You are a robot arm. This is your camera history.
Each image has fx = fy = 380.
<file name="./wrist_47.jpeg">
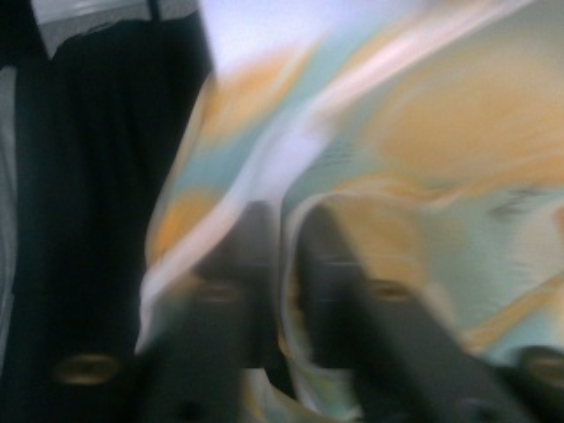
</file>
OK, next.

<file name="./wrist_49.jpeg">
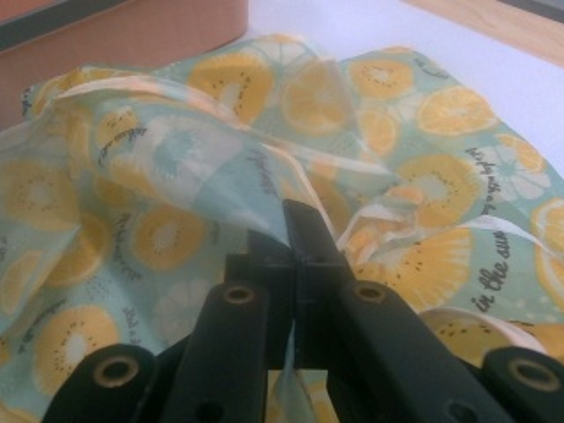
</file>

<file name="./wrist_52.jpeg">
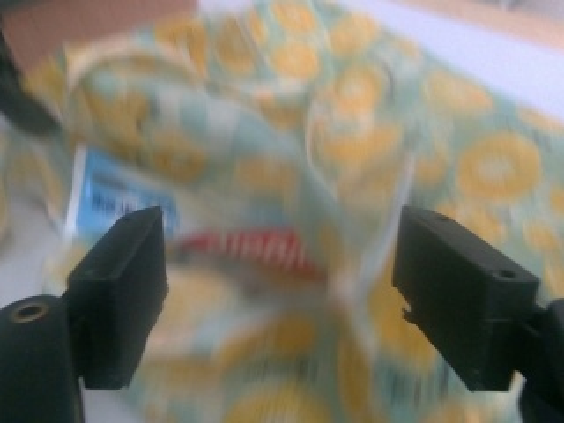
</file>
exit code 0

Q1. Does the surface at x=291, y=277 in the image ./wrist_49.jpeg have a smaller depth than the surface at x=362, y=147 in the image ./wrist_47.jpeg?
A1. Yes.

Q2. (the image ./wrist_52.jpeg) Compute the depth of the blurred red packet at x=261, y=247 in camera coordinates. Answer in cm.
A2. 22.8

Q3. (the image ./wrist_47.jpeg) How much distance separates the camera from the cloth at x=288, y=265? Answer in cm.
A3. 10.1

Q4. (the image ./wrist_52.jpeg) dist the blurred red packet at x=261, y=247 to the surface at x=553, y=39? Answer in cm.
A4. 39.9

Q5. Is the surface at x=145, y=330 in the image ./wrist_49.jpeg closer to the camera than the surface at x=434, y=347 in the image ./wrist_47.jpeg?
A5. No.

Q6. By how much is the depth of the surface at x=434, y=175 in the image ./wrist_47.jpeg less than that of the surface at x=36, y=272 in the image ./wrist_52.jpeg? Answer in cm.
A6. 4.4

